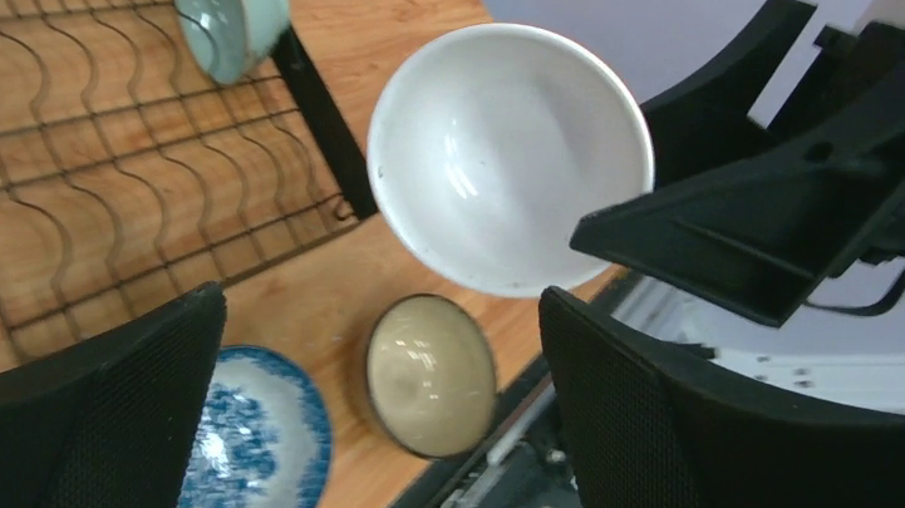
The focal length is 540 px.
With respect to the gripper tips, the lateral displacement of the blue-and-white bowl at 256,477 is 8.0 cm left.
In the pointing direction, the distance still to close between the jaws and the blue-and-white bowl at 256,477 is 1.5 cm.
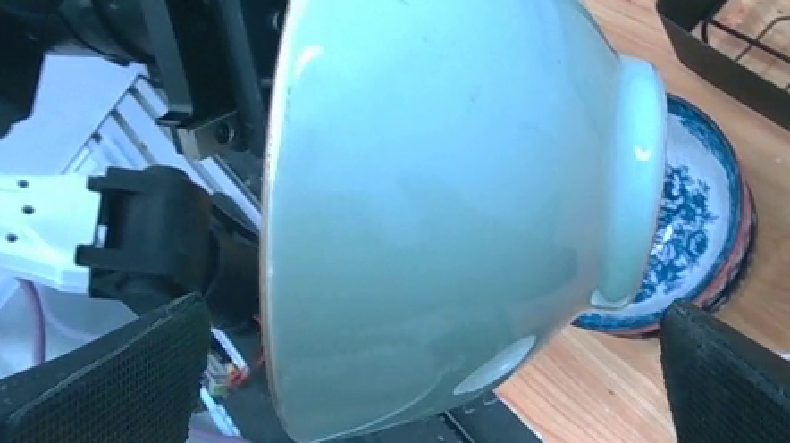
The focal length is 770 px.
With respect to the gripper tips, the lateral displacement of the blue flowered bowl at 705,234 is 12.5 cm right.
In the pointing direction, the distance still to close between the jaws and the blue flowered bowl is 15.6 cm.
